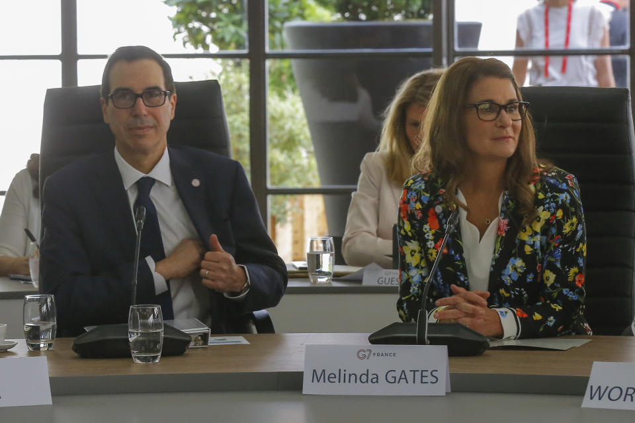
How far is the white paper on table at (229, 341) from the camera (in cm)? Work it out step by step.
Opposite edges: (208, 341), (247, 339)
True size parallel to the image plane: about 6.6 cm
Size in the image = sqrt((247 - 208)^2 + (341 - 339)^2) = 39 px
Focal length: about 3640 px
Depth = focal length * true size / size in the image = 3640 * 6.6 / 39 = 616.0 cm
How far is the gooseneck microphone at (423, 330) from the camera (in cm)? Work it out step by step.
Opposite edges: (454, 211), (454, 356)
True size parallel to the image plane: about 24.4 cm
Size in the image = 356 - 211 = 145 px
Depth = focal length * true size / size in the image = 3640 * 24.4 / 145 = 612.5 cm
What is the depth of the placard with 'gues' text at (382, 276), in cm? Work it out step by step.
Opposite edges: (362, 274), (398, 275)
True size parallel to the image plane: about 7.2 cm
Size in the image = sqrt((398 - 362)^2 + (275 - 274)^2) = 36 px
Depth = focal length * true size / size in the image = 3640 * 7.2 / 36 = 728.0 cm
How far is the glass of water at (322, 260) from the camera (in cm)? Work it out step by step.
Opposite edges: (320, 236), (320, 282)
True size parallel to the image plane: about 9.2 cm
Size in the image = 282 - 236 = 46 px
Depth = focal length * true size / size in the image = 3640 * 9.2 / 46 = 728.0 cm
